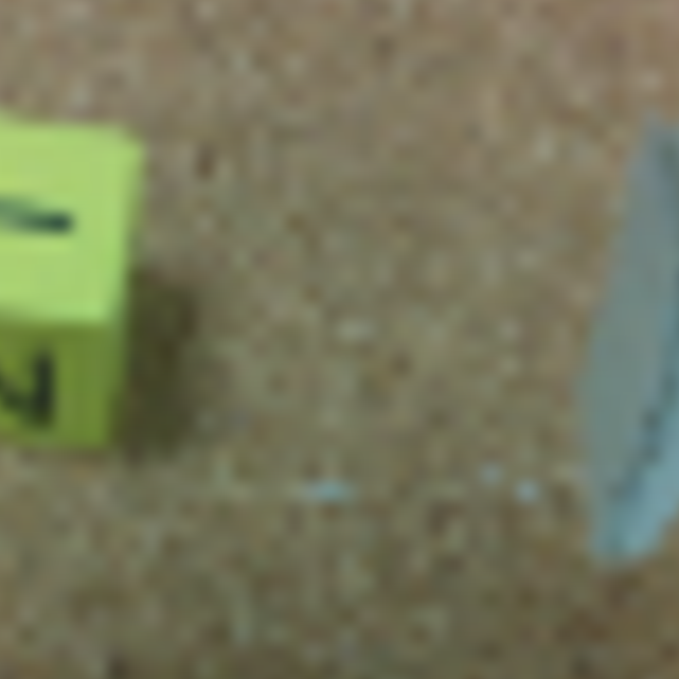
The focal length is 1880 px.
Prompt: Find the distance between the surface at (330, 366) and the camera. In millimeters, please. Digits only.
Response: 298

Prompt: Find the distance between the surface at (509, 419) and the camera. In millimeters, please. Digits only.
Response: 297

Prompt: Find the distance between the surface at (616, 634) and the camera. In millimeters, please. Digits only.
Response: 280

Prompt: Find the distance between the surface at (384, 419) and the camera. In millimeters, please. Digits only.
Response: 294

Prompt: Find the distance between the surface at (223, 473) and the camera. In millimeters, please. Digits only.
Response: 286

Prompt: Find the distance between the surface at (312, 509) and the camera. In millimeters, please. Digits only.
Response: 284

